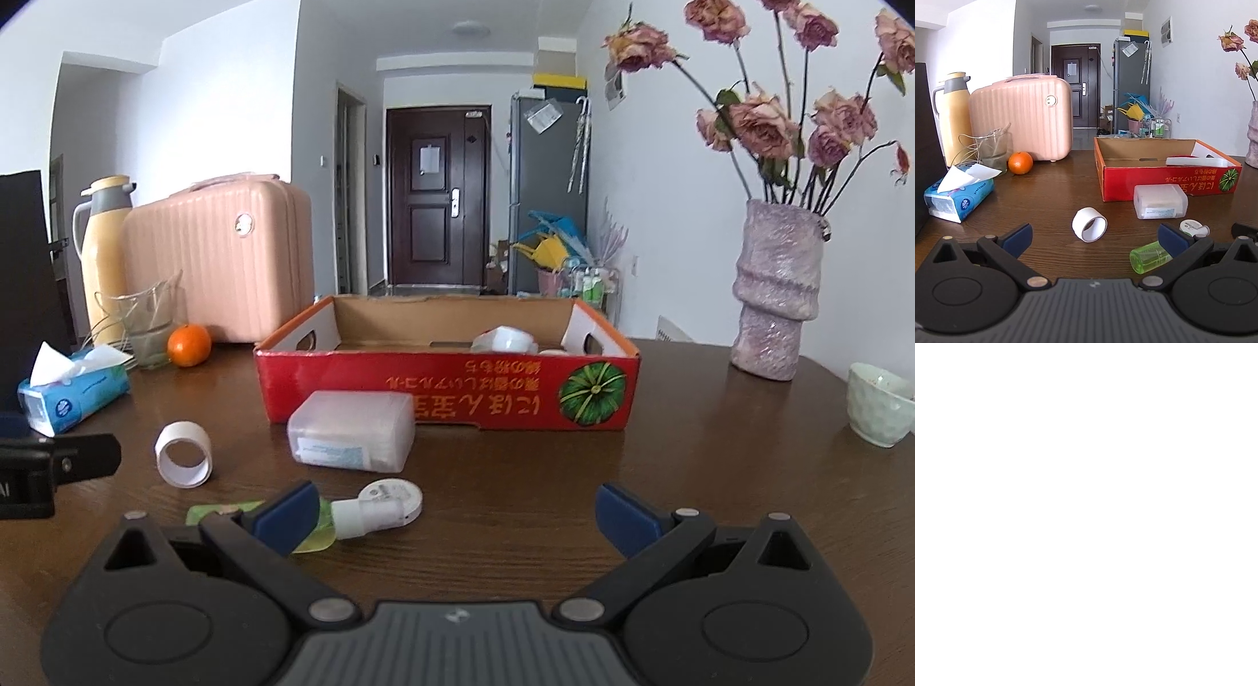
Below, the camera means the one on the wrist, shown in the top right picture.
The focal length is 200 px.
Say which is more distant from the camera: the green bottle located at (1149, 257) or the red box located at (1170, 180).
the red box

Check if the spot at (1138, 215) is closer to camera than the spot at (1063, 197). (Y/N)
Y

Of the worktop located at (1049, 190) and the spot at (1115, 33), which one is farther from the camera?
the spot at (1115, 33)

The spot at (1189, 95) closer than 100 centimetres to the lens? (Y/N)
N

